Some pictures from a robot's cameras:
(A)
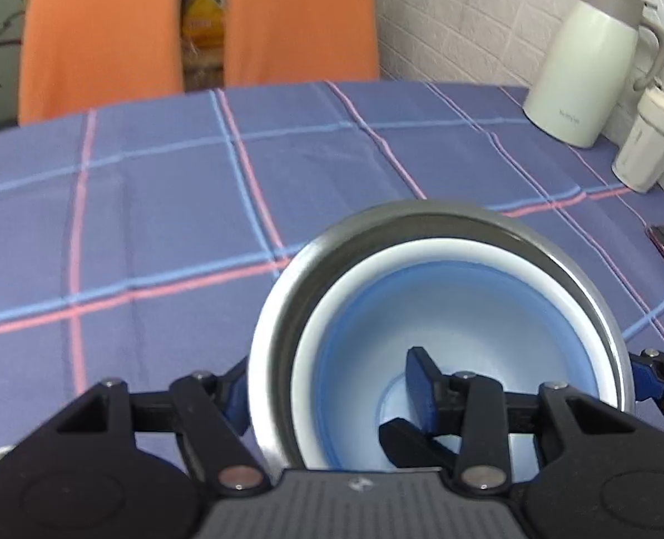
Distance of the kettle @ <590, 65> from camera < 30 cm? no
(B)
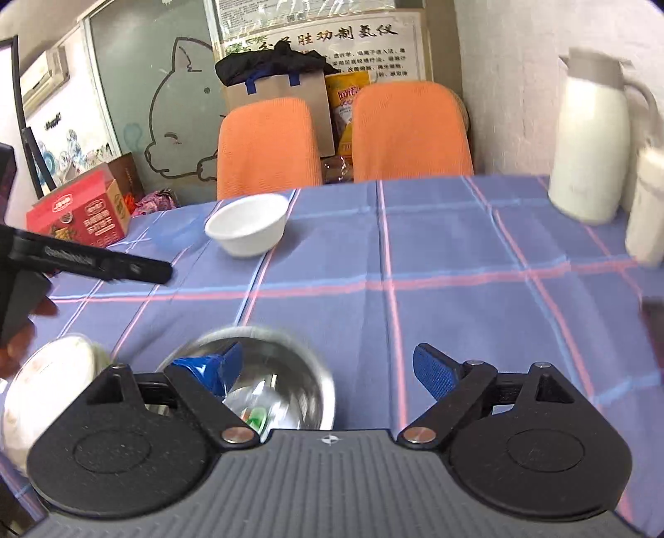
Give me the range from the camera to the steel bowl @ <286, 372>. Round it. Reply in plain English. It's roughly 21 cm from the lens.
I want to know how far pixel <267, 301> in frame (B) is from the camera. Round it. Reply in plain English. Its depth is about 32 cm.
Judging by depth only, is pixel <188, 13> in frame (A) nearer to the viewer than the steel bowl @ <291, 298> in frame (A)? no
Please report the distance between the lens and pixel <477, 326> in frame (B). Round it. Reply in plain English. Somewhere near 25 cm.
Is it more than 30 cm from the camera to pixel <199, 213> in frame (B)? yes
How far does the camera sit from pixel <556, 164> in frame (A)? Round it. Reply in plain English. About 47 cm.
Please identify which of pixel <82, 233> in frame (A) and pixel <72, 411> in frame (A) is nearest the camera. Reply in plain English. pixel <72, 411> in frame (A)
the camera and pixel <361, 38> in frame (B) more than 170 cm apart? no
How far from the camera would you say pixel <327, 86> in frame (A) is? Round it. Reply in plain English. Somewhere near 50 cm.
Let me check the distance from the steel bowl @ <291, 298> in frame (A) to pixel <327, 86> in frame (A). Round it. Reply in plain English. It comes to 45 cm.
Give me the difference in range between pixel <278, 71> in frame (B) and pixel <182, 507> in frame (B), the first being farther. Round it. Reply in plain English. 98 cm.
